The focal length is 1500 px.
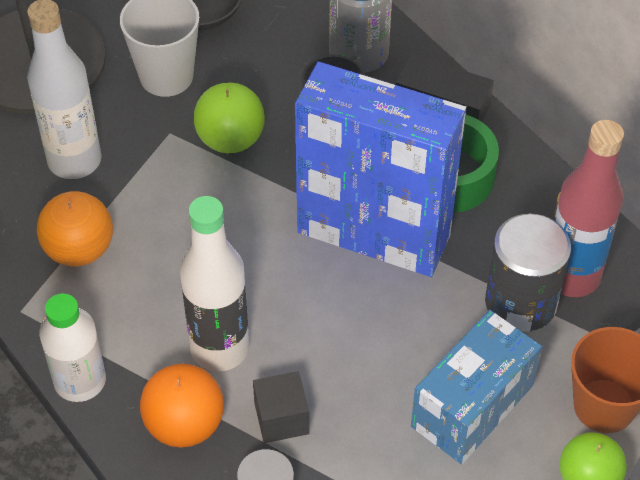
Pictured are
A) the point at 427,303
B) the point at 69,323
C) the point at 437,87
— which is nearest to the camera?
the point at 69,323

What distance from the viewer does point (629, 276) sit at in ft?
5.147

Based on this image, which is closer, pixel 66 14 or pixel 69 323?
pixel 69 323

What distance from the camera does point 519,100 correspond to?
79.69 inches

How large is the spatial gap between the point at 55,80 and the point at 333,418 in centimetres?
44.0

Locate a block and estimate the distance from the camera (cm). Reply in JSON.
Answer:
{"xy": [281, 407], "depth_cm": 142.6}

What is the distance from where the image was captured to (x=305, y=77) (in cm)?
160.6

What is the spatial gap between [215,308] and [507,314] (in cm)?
30.2

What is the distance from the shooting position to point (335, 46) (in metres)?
1.707

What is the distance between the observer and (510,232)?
4.808 feet

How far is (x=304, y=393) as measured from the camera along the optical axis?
143.5 centimetres

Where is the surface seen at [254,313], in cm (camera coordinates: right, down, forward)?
(-6.7, 7.5, 154.1)

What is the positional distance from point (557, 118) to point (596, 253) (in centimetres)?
50.8

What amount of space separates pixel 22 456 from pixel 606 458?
1218mm

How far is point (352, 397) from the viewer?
1.484 metres

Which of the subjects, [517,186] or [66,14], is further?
[66,14]

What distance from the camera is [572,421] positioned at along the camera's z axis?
4.821 ft

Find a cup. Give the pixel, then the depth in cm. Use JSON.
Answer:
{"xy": [607, 378], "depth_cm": 149.0}

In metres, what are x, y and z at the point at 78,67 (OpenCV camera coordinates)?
(-0.246, -0.176, 1.533)
